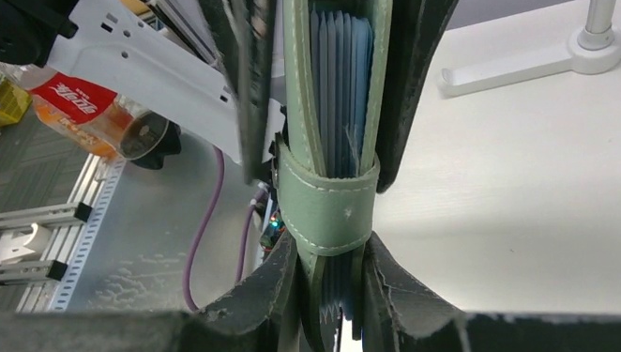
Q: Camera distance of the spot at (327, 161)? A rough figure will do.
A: About 0.10 meters.
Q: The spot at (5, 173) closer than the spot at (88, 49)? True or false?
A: False.
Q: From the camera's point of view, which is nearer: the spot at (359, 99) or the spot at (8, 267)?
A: The spot at (359, 99).
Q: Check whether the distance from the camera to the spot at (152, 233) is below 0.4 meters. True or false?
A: False.
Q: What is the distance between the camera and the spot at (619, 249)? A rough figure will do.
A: About 0.36 meters.
